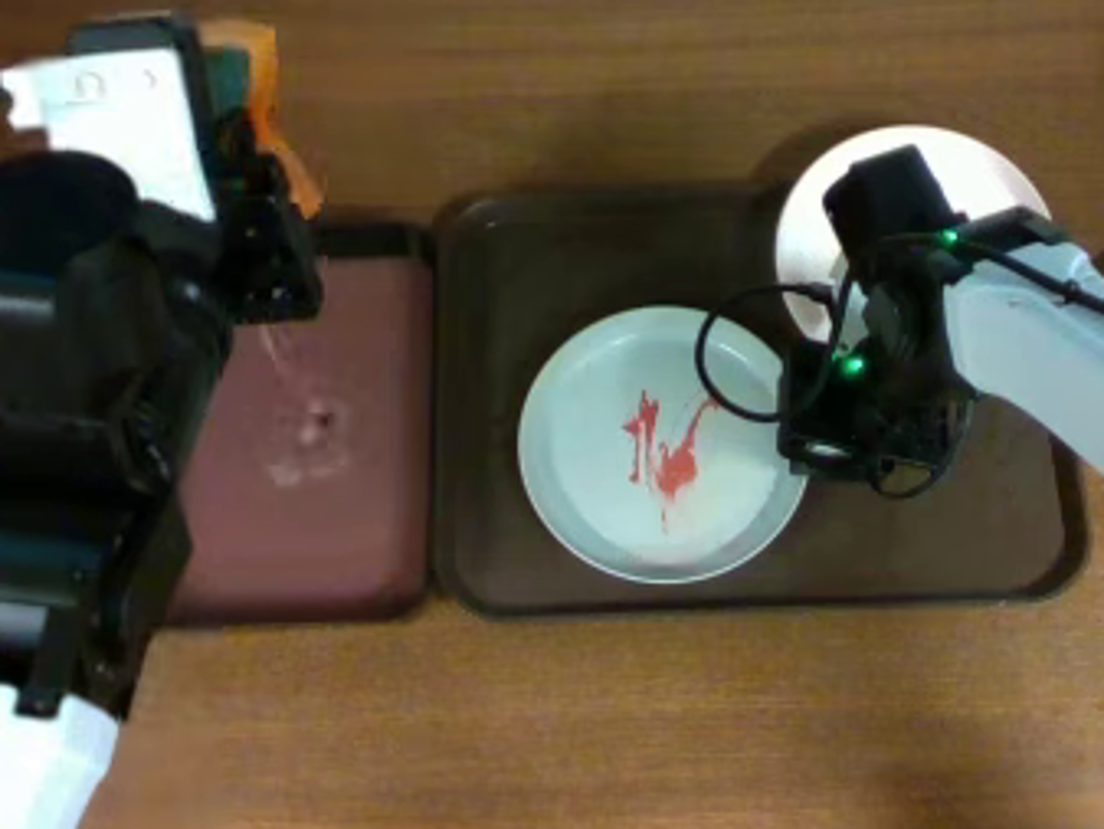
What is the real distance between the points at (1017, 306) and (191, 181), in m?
0.341
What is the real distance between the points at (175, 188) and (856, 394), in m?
0.392
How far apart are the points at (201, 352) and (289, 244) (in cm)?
5.9
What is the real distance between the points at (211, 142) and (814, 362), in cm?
37.8
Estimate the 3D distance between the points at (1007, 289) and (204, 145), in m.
0.341
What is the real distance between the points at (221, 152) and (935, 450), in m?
0.447
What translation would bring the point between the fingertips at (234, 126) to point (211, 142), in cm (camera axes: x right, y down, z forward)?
0.7, 1.6, -5.8
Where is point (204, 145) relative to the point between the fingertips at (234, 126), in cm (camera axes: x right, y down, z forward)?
0.5, 1.8, -6.2
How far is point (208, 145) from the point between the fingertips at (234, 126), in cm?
6.6
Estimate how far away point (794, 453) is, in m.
0.843
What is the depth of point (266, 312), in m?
0.608
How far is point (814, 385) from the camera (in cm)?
84.7
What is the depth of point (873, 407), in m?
0.812
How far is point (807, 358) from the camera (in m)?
0.853
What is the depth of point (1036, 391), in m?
0.632
